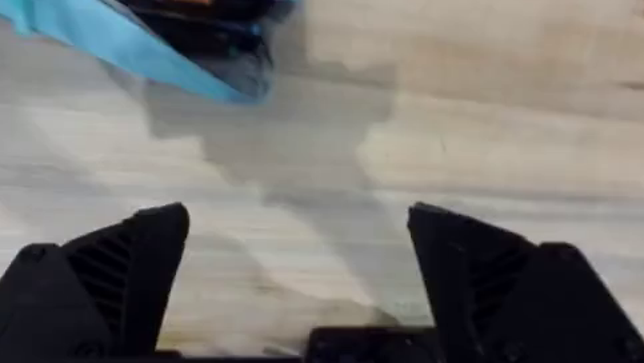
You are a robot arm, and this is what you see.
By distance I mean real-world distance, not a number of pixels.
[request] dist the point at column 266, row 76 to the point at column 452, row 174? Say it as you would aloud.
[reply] Twenty-one centimetres
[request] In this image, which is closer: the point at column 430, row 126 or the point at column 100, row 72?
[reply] The point at column 100, row 72
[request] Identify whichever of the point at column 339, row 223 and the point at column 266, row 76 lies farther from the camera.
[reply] The point at column 339, row 223
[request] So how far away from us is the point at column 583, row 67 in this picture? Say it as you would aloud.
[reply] Forty-four centimetres
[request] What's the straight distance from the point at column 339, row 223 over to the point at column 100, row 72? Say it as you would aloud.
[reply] Twenty-three centimetres
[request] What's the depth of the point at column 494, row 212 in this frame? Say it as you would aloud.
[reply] Forty-eight centimetres
